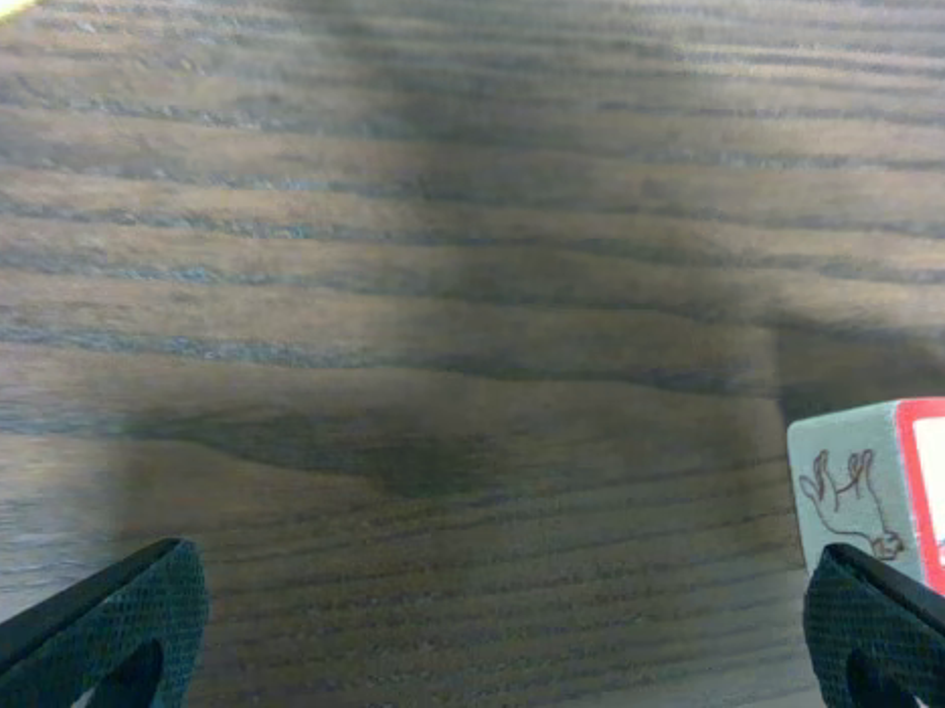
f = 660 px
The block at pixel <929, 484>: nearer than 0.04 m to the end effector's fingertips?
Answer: nope
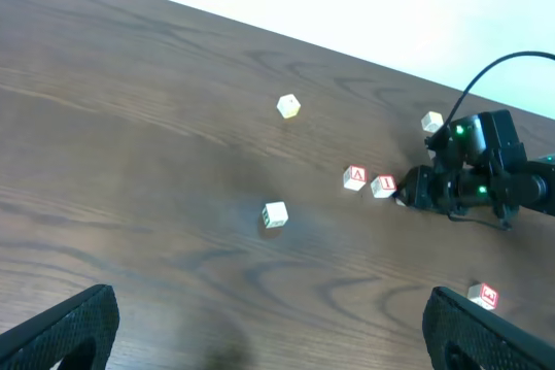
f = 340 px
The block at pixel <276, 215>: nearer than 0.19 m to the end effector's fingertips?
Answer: nope
